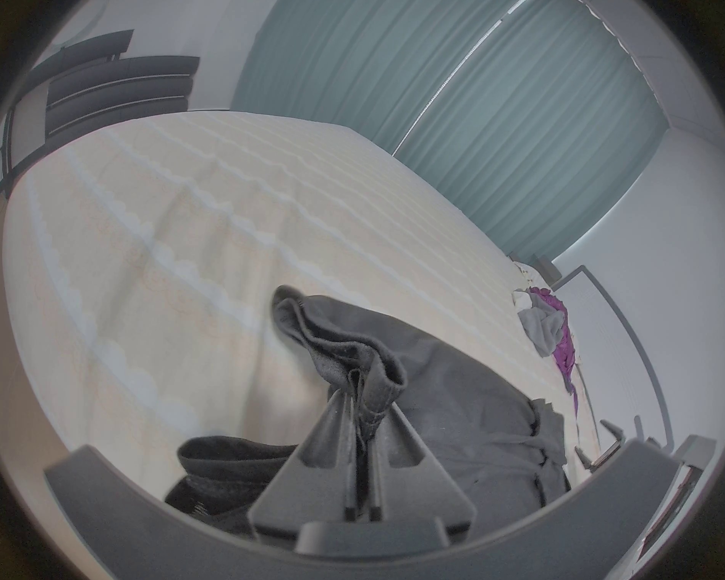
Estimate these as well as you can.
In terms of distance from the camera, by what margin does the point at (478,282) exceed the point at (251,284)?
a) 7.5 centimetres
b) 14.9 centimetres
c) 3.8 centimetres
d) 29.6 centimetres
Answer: d)
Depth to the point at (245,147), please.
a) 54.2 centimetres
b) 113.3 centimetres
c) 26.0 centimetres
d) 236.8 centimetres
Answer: c)
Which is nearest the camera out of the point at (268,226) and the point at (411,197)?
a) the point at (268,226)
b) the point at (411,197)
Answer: a)
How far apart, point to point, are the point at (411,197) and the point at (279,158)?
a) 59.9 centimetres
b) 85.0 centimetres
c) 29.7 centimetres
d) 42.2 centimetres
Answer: d)
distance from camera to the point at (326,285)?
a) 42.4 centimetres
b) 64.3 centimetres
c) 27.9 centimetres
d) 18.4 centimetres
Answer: d)
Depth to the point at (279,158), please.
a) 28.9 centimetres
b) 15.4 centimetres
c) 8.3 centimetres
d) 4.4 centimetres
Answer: a)
